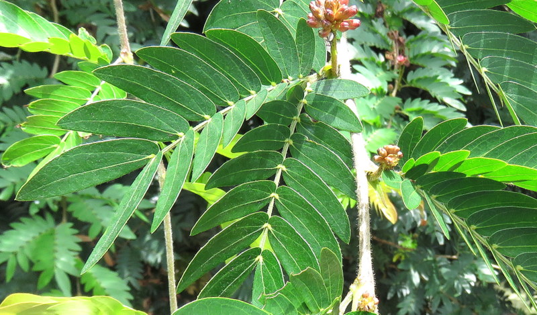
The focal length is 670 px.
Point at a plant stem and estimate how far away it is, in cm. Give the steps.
Pixel: (334, 55)
Opposite edges: (333, 31), (335, 77)
Size in pixels = √((335 − 333)² + (77 − 31)²) = 46 px
Physical size ≈ 1.4 cm
Distance = focal length × physical size ÷ size in pixels = 670 × 1.4 ÷ 46 = 20.4 cm
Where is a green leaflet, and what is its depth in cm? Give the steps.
Pixel: (88, 166)
Opposite edges: (17, 195), (155, 144)
Size in pixels = √((155 − 17)² + (195 − 144)²) = 147 px
Physical size ≈ 3.8 cm
Distance = focal length × physical size ÷ size in pixels = 670 × 3.8 ÷ 147 = 17.3 cm
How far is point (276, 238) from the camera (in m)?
0.192
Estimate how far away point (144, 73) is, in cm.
17.9
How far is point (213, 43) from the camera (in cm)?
18.9
